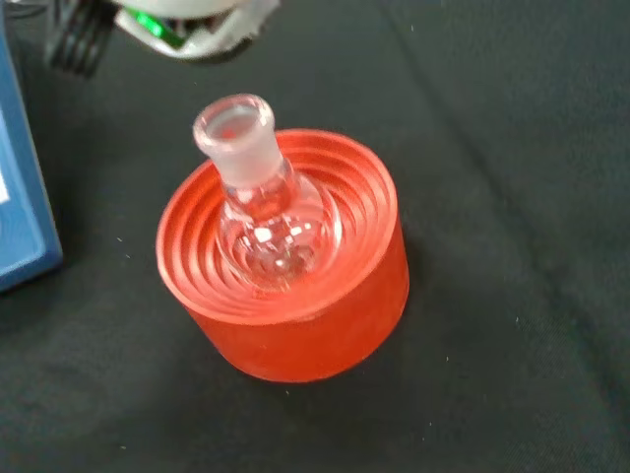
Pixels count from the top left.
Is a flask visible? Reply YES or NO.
YES.

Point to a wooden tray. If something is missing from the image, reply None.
None

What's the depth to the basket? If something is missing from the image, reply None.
None

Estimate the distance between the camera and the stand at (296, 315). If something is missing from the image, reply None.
19.6 cm.

